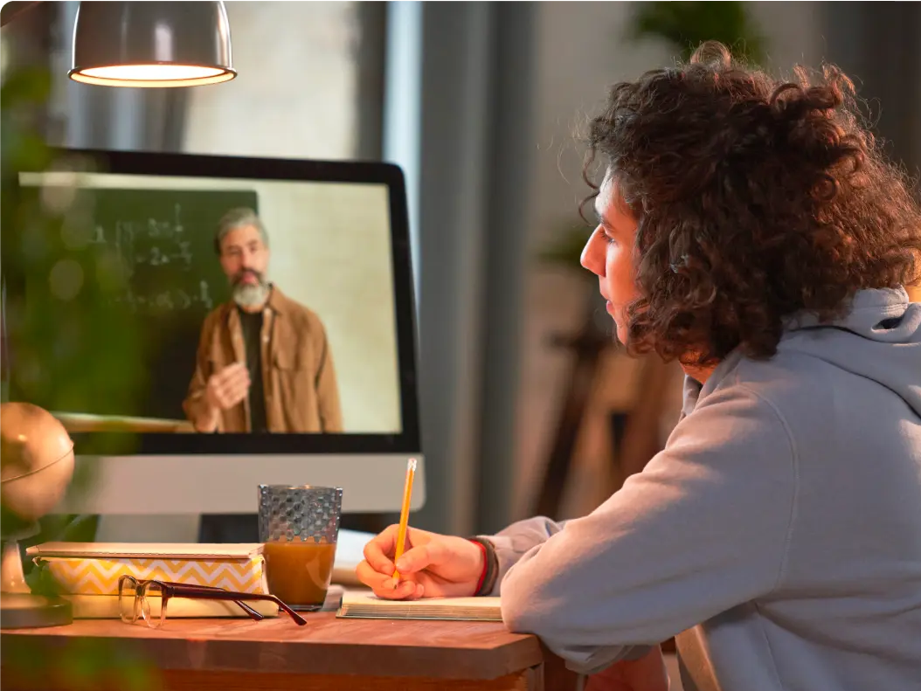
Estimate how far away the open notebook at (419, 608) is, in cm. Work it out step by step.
Endpoints: (340, 604), (501, 608)
True size ≈ 14.5 cm
Size in pixels = √((501 - 340)² + (608 - 604)²) = 161 px
Focal length ≈ 3320 px
Depth = focal length · true size / size in pixels = 3320 · 14.5 / 161 = 299.0 cm
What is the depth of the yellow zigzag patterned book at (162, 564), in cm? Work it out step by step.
Endpoints: (33, 560), (263, 563)
True size ≈ 20.8 cm
Size in pixels = √((263 - 33)² + (563 - 560)²) = 230 px
Depth = focal length · true size / size in pixels = 3320 · 20.8 / 230 = 300.2 cm
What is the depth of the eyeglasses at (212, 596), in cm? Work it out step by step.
Endpoints: (118, 597), (306, 621)
True size ≈ 16.8 cm
Size in pixels = √((306 - 118)² + (621 - 597)²) = 190 px
Depth = focal length · true size / size in pixels = 3320 · 16.8 / 190 = 293.6 cm
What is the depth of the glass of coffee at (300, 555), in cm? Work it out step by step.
Endpoints: (302, 486), (296, 610)
True size ≈ 11.6 cm
Size in pixels = √((302 - 296)² + (610 - 486)²) = 124 px
Depth = focal length · true size / size in pixels = 3320 · 11.6 / 124 = 310.6 cm
